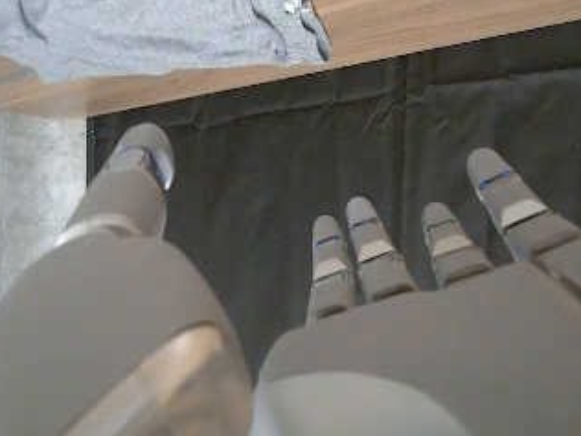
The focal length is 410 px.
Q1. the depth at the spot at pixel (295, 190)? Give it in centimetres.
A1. The camera is 63.8 cm from the spot at pixel (295, 190).

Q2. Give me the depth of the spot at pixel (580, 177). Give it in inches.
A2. 17.5 in.

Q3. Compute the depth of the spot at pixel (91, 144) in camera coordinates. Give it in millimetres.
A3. Approximately 973 mm.

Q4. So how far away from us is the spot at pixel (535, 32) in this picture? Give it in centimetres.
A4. About 46.9 cm.

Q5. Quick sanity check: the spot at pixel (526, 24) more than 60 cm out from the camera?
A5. Nope

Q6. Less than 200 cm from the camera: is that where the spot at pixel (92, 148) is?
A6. Yep

